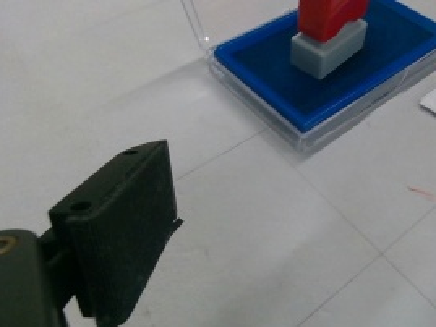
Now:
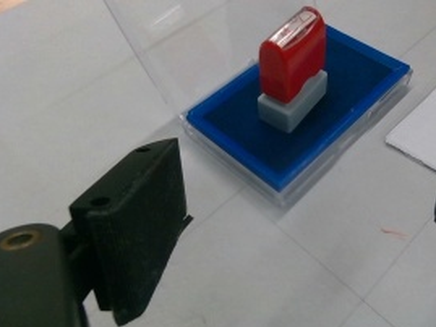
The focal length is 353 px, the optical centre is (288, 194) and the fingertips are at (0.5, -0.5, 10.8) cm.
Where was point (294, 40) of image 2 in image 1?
out of view
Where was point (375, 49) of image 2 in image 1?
[418, 13]
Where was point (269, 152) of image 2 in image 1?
[297, 96]
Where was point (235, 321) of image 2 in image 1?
[240, 257]
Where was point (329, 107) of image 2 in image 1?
[365, 61]
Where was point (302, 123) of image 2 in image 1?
[334, 73]
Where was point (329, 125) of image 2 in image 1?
[363, 77]
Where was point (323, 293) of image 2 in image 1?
[339, 242]
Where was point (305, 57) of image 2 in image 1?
[347, 1]
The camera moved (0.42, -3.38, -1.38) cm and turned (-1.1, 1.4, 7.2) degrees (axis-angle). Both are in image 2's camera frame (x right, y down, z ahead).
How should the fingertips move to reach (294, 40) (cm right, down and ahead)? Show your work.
In image 1: out of view, so can't triangulate
Depth ≈ 18.5 cm
Right of the camera = (x - centre x) · depth / focal length = (294 - 288) · 18.5 / 353 = 0.3 cm
Down from the camera = (y - centre y) · depth / focal length = (40 - 194) · 18.5 / 353 = -8.1 cm
Offset = (right, down, depth) - fingertips = (0.3, -8.1, 18.5) - (0.5, -0.5, 10.8) = (-0.2, -7.6, 7.7) cm
Between the fingers? no
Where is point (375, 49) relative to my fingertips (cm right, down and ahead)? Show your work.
In image 1: (418, 13)
Lens distortion: small
Without the rotation = (418, 13) rotated by (1.1, -1.4, -7.2) degrees = (386, -9)
Disparity in y = -9 - 49 = -58 px
Pixels from centre = -9 - 194 = -203 px
Depth = (focal length · move down - pixels from centre · move ahead) / disparity = (353 · (-3.38) - (-203) · (-1.38)) / (-58) = (-1193.14 - 280.14) / (-58) = -1473.28 / (-58) = 25.4 cm
Right of the camera = (x - centre x) · depth / focal length = (375 - 288) · 25.4 / 353 = 6.3 cm
Down from the camera = (y - centre y) · depth / focal length = (49 - 194) · 25.4 / 353 = -10.4 cm
Offset = (right, down, depth) - fingertips = (6.3, -10.4, 25.4) - (0.5, -0.5, 10.8) = (5.8, -9.9, 14.6) cm
Between the fingers? no
